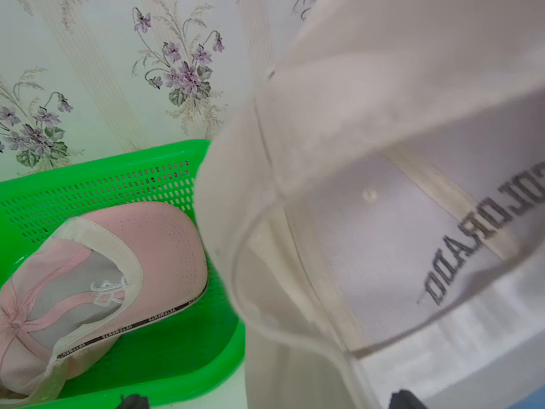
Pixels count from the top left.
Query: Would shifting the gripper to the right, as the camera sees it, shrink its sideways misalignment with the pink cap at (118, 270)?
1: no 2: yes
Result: 1
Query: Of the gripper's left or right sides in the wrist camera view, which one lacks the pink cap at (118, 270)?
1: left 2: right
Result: 2
